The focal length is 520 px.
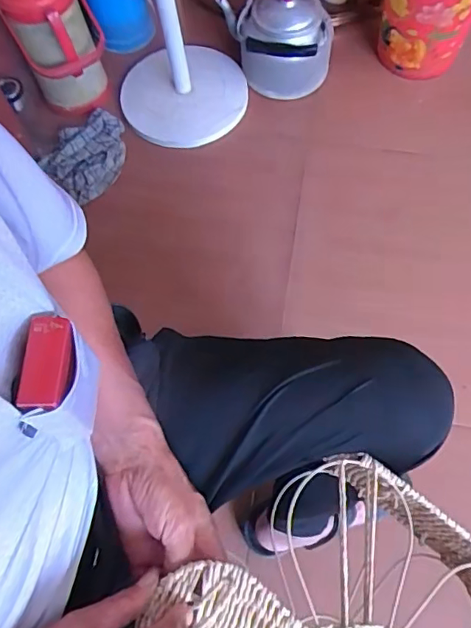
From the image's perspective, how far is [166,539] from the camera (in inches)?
17.68

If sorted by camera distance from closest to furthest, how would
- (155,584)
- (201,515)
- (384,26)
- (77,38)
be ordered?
1. (155,584)
2. (201,515)
3. (77,38)
4. (384,26)

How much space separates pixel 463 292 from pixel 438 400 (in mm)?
596

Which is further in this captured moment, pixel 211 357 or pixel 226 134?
pixel 226 134

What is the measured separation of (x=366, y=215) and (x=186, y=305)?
42.6cm

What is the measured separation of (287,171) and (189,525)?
2.774 feet

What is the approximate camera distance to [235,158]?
1.120m

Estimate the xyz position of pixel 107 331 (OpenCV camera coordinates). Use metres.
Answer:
(-0.120, 0.015, 0.490)

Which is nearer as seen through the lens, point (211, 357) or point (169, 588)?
point (169, 588)

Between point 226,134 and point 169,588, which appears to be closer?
point 169,588

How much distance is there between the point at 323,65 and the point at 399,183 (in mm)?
307

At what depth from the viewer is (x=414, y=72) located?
115.5 cm

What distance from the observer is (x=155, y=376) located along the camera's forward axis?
508 mm

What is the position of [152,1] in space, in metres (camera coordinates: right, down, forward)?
(-0.191, -0.712, 1.127)

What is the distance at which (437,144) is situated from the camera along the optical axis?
1.073m

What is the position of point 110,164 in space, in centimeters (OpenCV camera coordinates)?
(-27.0, -32.4, 110.1)

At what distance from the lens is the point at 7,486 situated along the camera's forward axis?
1.127ft

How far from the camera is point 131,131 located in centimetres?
114.3

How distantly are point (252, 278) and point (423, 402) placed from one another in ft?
2.006

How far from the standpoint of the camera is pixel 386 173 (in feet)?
3.628

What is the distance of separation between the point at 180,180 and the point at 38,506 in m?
0.825

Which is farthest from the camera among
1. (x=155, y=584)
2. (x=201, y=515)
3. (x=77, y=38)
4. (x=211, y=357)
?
(x=77, y=38)

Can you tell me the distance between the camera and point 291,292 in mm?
1043
